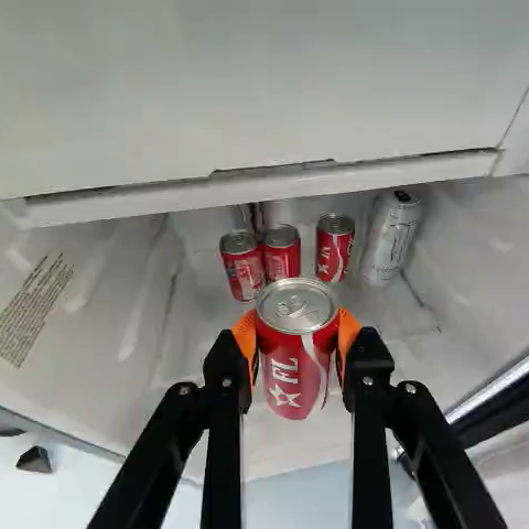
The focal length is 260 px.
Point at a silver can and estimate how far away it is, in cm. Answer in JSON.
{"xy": [396, 219], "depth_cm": 34.1}
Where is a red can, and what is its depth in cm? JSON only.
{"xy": [334, 228], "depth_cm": 39.0}
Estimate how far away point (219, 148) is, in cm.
15.4
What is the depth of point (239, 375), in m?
0.128
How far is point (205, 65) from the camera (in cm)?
12.1
